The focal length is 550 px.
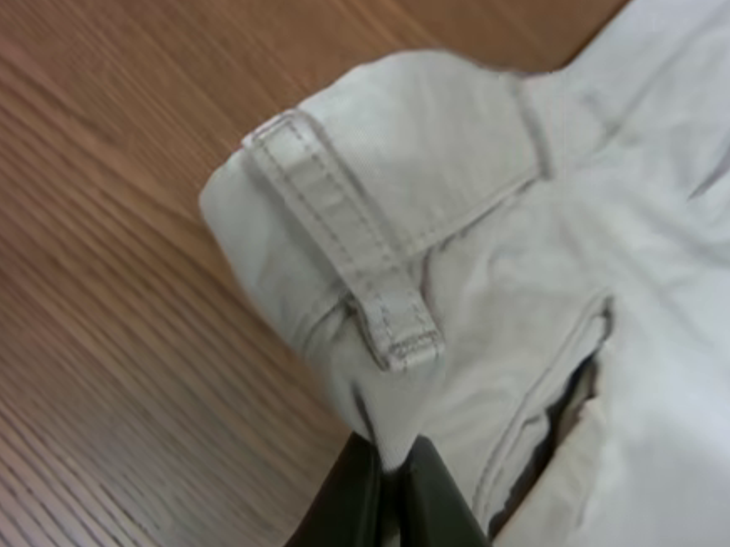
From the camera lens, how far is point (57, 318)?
0.878ft

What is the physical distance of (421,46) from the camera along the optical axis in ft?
0.973

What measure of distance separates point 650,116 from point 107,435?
325mm

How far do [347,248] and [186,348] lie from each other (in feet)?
0.315

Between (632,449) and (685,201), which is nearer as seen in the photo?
(632,449)

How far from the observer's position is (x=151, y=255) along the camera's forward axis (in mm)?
274

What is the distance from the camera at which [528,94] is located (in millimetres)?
288

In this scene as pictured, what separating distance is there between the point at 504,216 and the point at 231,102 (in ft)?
0.503

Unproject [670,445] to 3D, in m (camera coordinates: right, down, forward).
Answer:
(0.154, 0.087, 0.265)

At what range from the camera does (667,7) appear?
0.998 feet

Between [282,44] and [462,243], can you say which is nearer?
[462,243]

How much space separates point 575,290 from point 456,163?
0.089 meters

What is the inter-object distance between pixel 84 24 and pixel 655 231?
31.9cm

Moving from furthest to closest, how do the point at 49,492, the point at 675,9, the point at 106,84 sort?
the point at 675,9 → the point at 106,84 → the point at 49,492

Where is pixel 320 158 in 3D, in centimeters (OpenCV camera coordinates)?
(-2.0, -5.3, 25.0)

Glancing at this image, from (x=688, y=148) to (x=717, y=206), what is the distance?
1.41 inches

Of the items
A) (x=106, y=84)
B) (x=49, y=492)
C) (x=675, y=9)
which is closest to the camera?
(x=49, y=492)

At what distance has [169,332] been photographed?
271 millimetres

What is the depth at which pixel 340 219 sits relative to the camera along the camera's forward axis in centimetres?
24.6

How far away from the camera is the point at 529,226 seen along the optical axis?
0.278 m

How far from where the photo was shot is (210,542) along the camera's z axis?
261 mm

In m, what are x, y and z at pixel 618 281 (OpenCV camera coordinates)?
(0.133, 0.004, 0.277)

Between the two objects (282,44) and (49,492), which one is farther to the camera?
(282,44)
